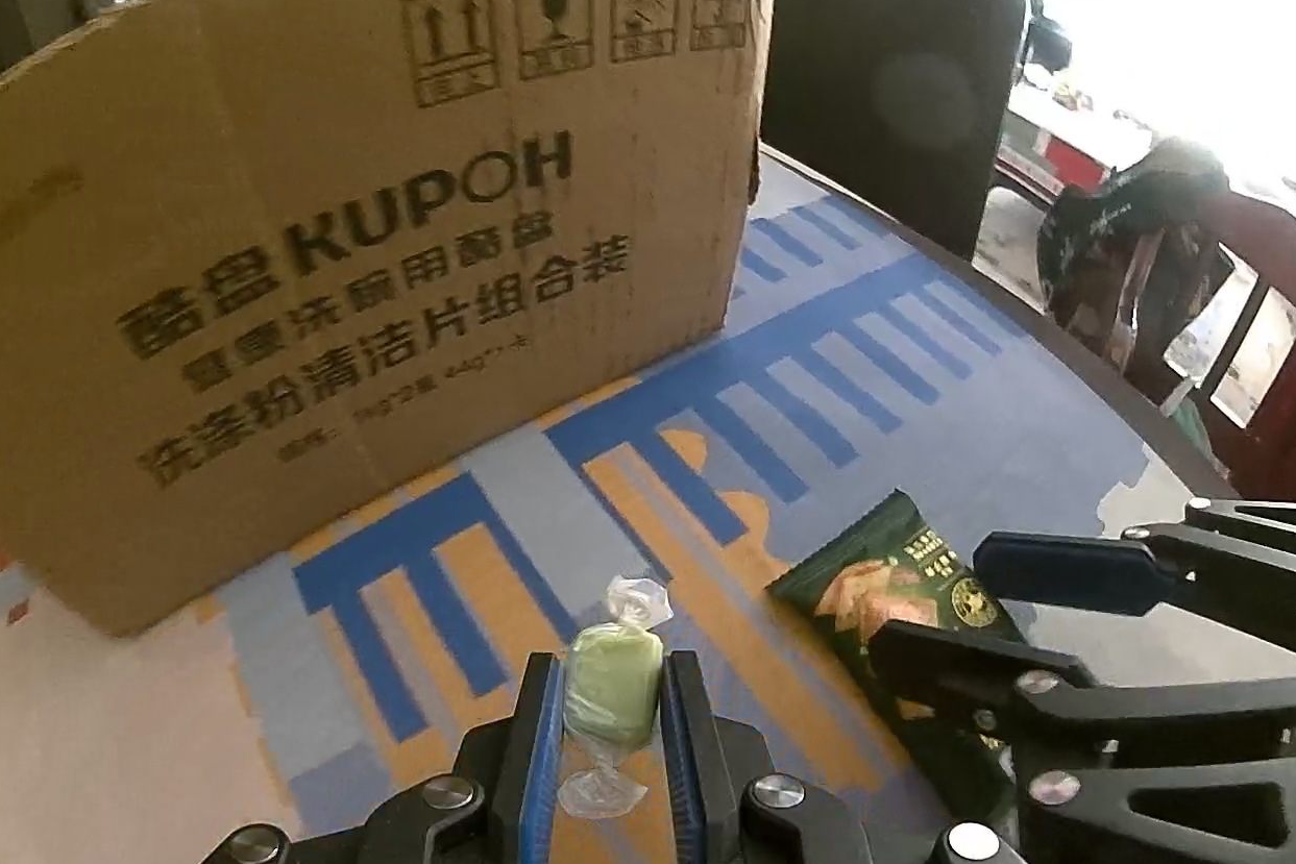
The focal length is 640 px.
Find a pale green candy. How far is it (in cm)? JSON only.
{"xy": [615, 664], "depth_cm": 11.8}
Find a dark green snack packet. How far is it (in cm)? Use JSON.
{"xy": [887, 565], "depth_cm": 15.5}
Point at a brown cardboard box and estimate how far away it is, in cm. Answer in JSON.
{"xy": [384, 183], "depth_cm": 10.9}
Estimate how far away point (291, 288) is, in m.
0.12
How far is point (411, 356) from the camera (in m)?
0.15
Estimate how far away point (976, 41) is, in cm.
39.8
